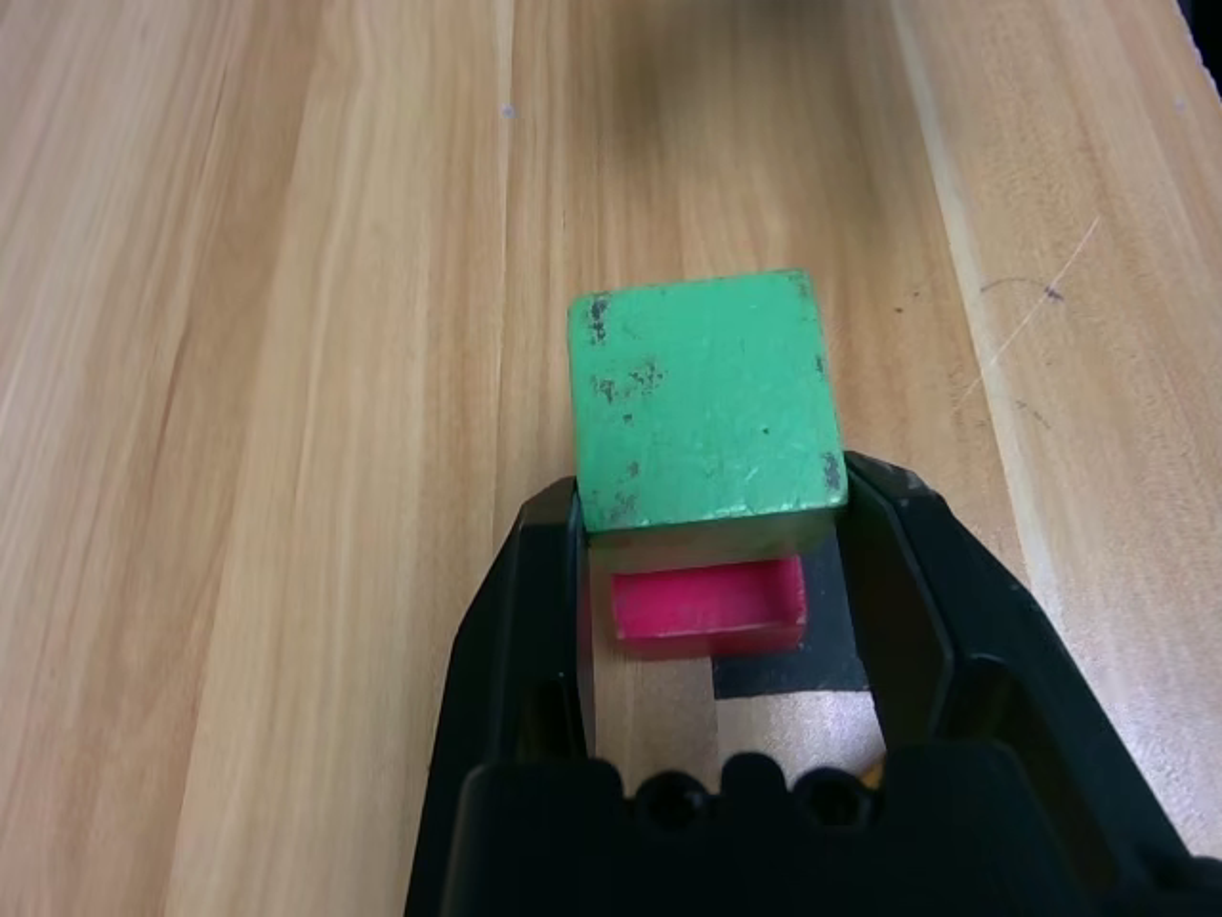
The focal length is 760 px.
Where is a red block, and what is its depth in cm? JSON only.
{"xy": [736, 610], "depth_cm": 15.4}
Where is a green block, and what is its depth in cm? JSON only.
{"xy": [711, 457], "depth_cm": 11.6}
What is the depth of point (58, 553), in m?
0.221
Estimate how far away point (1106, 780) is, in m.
0.068
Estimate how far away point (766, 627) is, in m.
0.155
